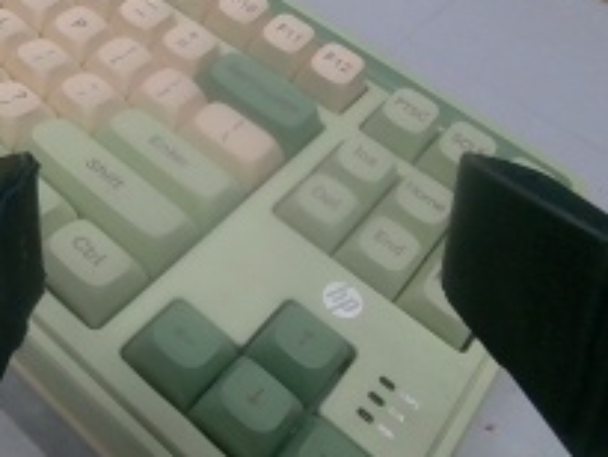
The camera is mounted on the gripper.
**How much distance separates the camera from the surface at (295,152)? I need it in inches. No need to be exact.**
7

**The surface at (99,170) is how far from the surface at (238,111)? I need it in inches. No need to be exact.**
2

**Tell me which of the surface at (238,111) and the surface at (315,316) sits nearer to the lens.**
surface at (315,316)

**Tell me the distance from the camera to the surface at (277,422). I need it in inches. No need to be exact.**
5

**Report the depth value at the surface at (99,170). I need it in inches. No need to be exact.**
6

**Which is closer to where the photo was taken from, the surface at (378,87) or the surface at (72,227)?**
surface at (72,227)

